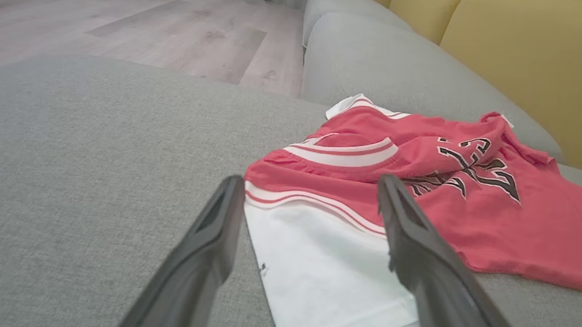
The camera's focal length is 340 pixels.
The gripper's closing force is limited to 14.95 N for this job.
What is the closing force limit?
14.95 N

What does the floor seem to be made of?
It seems to be made of wood or wood-look planks.

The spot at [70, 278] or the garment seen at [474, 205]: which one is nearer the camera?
the spot at [70, 278]

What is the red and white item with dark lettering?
A sports jersey or shirt

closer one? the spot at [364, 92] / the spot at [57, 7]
the spot at [364, 92]

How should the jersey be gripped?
Pinch a fold of the fabric gently and lift it slowly so it doesn't snag.

